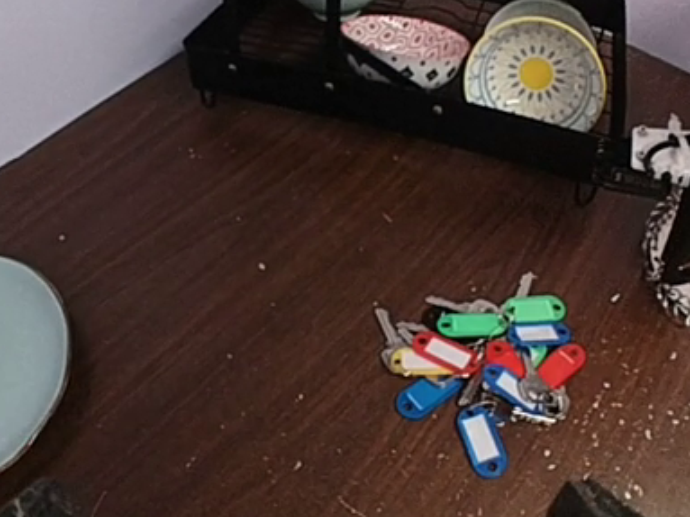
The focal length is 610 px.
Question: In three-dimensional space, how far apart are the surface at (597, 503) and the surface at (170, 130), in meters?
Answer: about 0.54 m

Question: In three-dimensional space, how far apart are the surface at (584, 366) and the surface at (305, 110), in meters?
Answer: about 0.32 m

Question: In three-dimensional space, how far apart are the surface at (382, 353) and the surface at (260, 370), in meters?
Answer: about 0.08 m

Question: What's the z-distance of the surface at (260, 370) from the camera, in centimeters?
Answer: about 40 cm

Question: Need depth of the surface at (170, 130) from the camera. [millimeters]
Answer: about 556 mm

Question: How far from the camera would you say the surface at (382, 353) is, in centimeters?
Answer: about 41 cm

